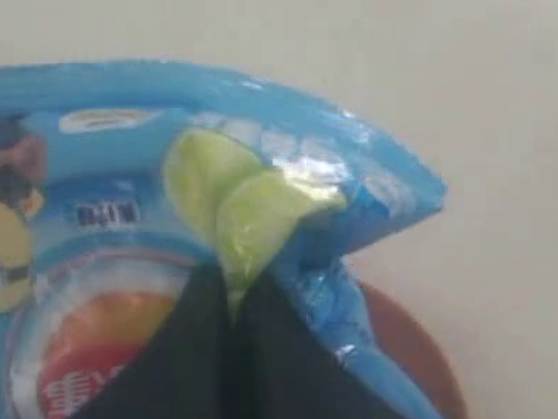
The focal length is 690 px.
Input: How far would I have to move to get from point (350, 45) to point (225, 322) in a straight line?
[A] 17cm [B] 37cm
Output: B
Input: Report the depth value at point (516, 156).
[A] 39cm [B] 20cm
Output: A
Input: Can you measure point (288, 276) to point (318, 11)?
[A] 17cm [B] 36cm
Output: B
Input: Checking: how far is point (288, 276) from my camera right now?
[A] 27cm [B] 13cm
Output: B
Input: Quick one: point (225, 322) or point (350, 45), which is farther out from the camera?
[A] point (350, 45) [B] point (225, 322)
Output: A
